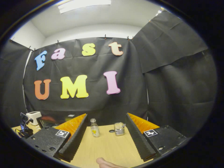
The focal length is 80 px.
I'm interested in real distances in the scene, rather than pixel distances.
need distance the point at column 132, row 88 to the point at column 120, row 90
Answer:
157 mm.
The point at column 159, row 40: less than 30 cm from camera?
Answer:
No.
